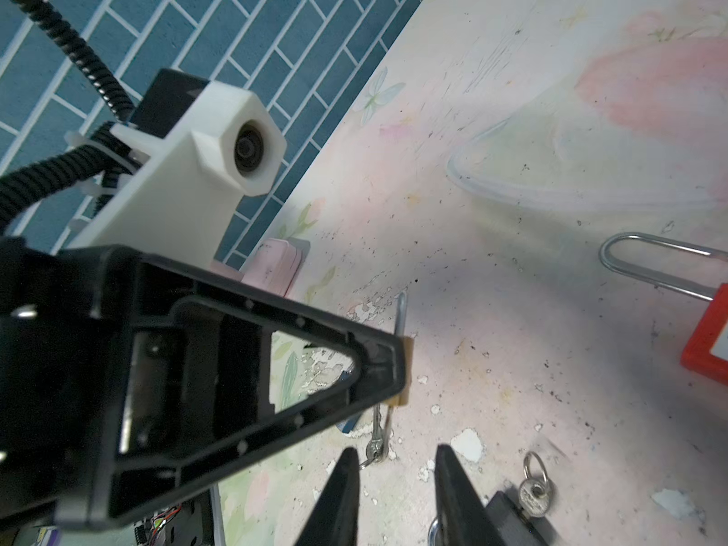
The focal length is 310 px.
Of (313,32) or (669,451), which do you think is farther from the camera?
(313,32)

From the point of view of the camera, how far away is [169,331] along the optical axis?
0.302 feet

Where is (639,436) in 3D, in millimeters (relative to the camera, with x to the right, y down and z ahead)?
(139, 77, 140)

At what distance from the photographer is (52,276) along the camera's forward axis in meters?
0.089

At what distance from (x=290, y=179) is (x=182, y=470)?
0.593 m

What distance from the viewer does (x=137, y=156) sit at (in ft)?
0.444

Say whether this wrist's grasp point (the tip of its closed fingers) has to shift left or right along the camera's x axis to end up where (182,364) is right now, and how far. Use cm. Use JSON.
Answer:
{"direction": "left", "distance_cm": 5.9}

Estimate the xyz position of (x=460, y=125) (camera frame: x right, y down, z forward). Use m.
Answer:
(0.108, -0.150, 0.334)

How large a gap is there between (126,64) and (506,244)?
0.547 metres

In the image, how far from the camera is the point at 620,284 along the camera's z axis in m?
0.172

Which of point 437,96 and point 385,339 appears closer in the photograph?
point 385,339

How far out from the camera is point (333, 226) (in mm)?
422

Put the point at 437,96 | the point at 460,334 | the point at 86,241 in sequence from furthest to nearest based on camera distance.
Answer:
1. the point at 437,96
2. the point at 460,334
3. the point at 86,241

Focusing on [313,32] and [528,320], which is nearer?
[528,320]

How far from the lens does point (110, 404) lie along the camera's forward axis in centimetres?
8.2

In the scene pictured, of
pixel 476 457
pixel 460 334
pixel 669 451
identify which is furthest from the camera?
pixel 460 334

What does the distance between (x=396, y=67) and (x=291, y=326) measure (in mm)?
522

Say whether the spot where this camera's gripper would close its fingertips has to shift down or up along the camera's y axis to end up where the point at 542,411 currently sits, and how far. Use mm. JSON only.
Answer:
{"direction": "down", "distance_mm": 24}

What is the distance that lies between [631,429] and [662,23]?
0.934ft

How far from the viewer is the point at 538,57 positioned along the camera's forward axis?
0.299 metres

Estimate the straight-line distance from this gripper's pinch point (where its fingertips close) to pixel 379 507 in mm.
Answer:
163

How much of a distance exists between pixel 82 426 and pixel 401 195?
31.5cm

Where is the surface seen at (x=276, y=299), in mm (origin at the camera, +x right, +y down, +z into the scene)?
(-25, 8, 94)

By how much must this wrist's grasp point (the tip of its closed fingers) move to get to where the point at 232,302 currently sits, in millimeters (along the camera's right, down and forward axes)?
(-46, -46, 2)

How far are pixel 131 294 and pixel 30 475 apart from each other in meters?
0.043

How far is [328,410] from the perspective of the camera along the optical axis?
87mm

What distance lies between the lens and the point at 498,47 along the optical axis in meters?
0.347
